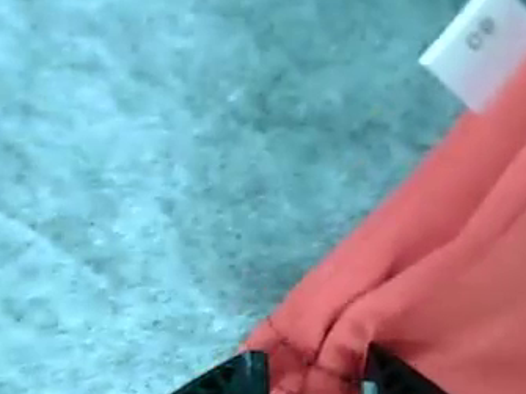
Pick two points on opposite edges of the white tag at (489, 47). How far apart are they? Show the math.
Physical size ≈ 1.3 cm
Opposite edges: (454, 17), (515, 69)
Size in pixels = sqrt((515 - 454)^2 + (69 - 17)^2) = 80 px
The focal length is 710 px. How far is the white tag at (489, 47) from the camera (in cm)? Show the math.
Depth = focal length * physical size / size in pixels = 710 * 1.3 / 80 = 11.5 cm
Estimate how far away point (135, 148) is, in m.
0.115
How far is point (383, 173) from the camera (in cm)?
11.7
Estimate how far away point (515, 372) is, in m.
0.130
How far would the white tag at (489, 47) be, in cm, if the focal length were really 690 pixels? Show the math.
Depth = focal length * physical size / size in pixels = 690 * 1.3 / 80 = 11.2 cm
